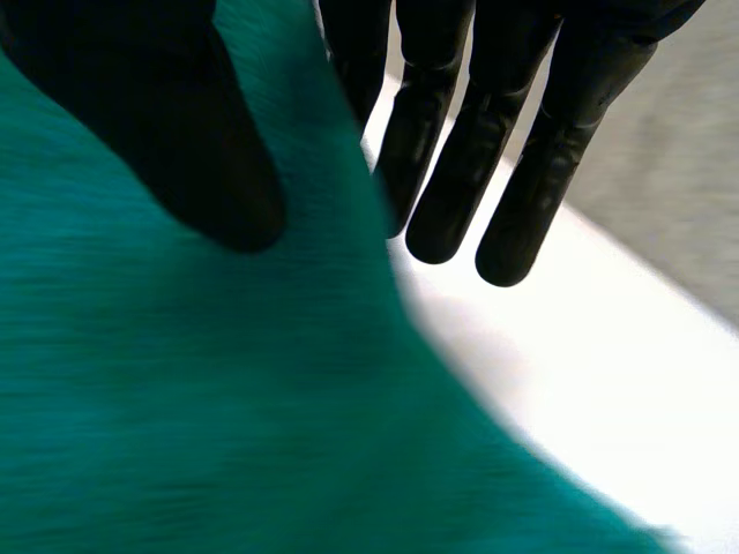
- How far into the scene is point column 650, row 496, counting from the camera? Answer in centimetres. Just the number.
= 15.6
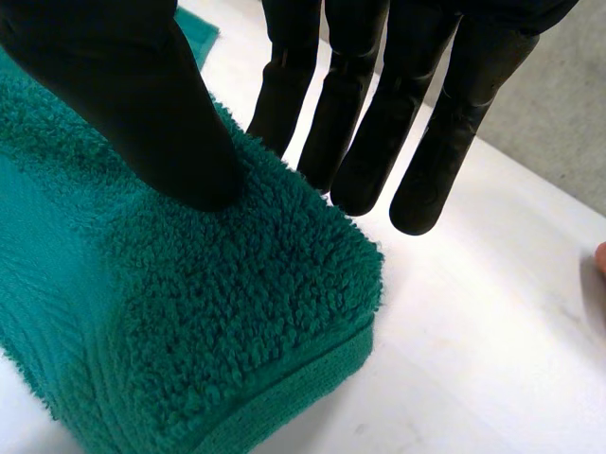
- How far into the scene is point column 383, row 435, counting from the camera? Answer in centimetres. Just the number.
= 15.0
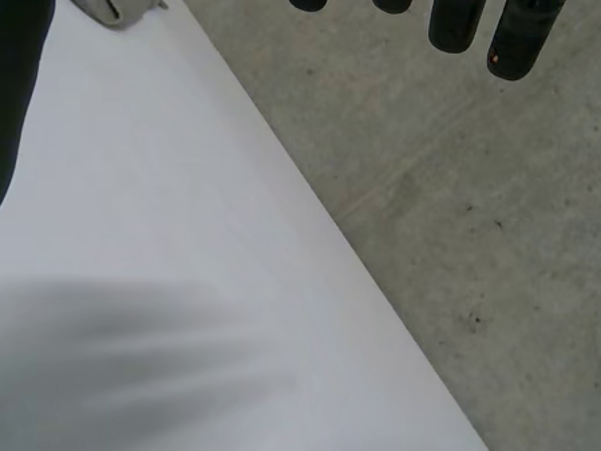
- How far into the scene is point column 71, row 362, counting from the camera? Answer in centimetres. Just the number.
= 22.2
